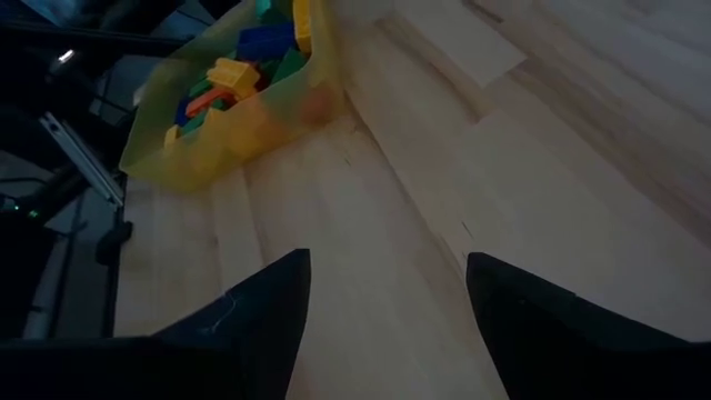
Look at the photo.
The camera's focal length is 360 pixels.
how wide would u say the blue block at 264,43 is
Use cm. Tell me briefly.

My estimate is 3.5 centimetres.

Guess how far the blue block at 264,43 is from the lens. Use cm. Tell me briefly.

About 38.9 centimetres.

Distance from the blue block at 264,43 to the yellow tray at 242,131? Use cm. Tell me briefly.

Somewhere around 10.8 centimetres.

